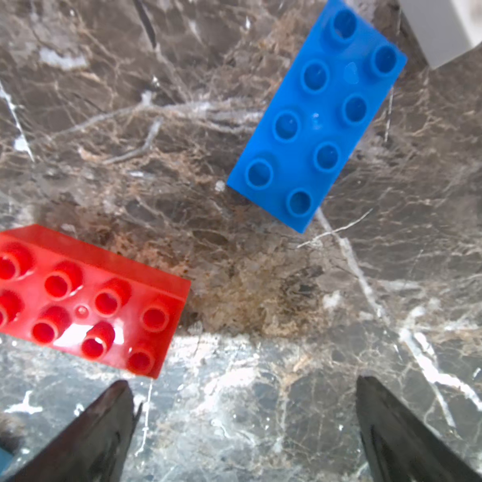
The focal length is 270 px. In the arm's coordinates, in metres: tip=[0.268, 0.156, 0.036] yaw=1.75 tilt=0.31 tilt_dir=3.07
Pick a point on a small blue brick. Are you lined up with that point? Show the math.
Small blue brick: pixel (349, 64)
Spot straight below the gripper: (241, 349)
Offset right in the picture ≈ 0.032 m
Offset up in the picture ≈ 0.103 m
Picture right, in the arm's axes = (cos(yaw), sin(yaw)) = (cos(1.75), sin(1.75)) = (-0.178, 0.984)
Picture up, in the arm's axes = (-sin(yaw), cos(yaw)) = (-0.984, -0.178)
Move = offset right × picture right + offset up × picture up = 0.032 × (-0.178, 0.984) + 0.103 × (-0.984, -0.178) = (-0.107, 0.013) m
New position = tip + move = (0.268, 0.156) + (-0.107, 0.013) = (0.161, 0.169) m
Distance to move = √((-0.107)² + 0.013²) = 0.108 m
Lined up (within 0.02 m)? 0.108 ≥ 0.02, so no
